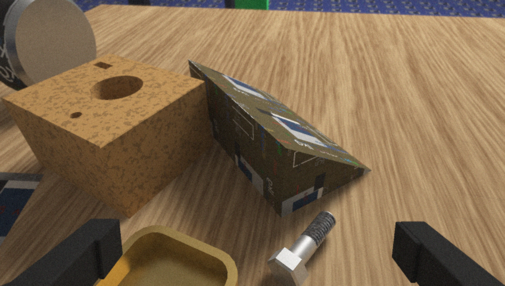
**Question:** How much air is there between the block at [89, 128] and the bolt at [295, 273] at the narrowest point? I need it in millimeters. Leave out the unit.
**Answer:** 79

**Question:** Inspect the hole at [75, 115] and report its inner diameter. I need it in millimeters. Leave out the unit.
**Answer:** 6

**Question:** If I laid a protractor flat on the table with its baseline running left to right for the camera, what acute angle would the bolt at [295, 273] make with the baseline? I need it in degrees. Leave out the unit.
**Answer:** 50

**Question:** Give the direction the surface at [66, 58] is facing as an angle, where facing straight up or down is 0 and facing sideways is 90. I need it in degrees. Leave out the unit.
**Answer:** 90

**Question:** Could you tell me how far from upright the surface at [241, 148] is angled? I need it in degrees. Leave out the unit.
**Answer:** 0

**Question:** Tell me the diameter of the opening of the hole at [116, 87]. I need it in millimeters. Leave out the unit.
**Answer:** 30

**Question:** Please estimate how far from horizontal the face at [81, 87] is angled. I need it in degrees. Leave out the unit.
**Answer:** 0

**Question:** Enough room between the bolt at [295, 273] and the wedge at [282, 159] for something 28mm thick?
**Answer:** no

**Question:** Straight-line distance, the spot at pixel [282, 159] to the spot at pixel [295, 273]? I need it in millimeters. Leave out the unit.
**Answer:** 49

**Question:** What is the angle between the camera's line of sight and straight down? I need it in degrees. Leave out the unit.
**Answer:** 52

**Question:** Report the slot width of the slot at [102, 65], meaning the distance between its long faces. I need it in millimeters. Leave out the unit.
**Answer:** 6

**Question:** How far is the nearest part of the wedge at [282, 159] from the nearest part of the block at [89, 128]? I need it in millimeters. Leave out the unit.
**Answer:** 5

